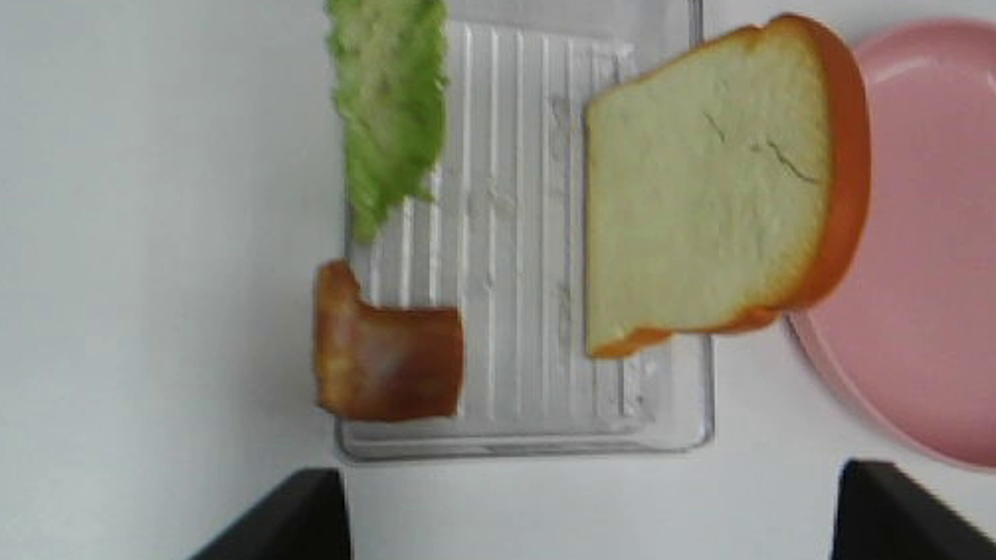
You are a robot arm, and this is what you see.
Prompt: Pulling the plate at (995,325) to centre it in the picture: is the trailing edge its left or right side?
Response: Right

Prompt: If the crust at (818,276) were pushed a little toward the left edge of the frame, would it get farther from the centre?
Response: No

